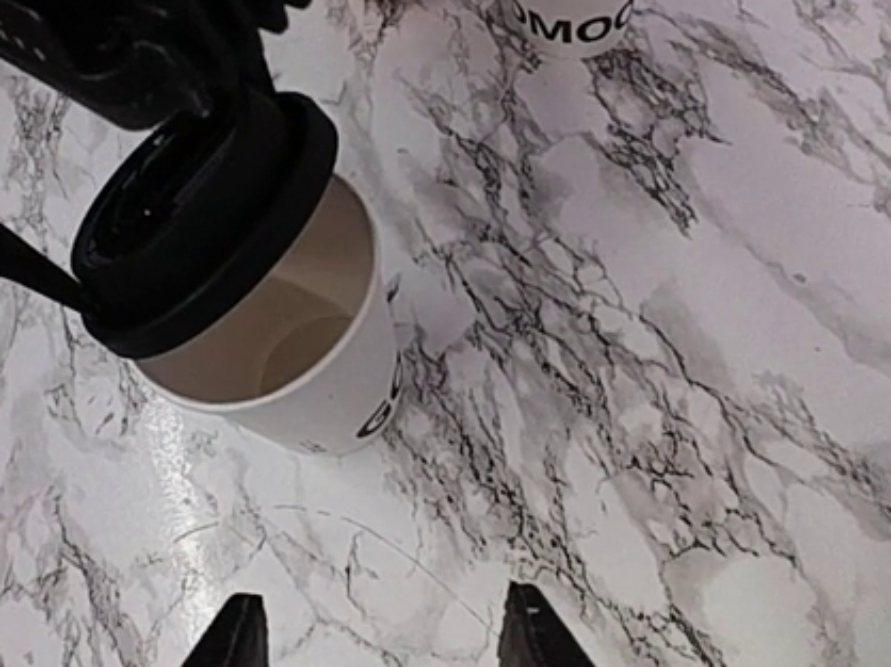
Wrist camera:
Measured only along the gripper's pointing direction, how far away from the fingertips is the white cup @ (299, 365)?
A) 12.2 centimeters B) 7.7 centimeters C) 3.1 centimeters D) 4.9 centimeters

A

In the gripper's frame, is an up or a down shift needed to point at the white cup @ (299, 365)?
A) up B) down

B

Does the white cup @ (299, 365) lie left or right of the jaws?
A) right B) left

B

